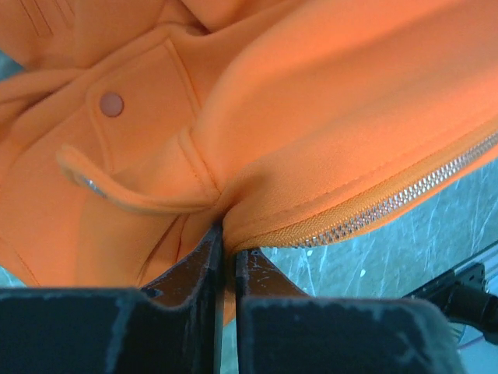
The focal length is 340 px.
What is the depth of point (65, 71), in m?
0.247
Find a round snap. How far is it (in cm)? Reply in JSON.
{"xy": [111, 104], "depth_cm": 25.0}
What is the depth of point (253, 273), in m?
0.089
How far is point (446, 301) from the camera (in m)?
0.564
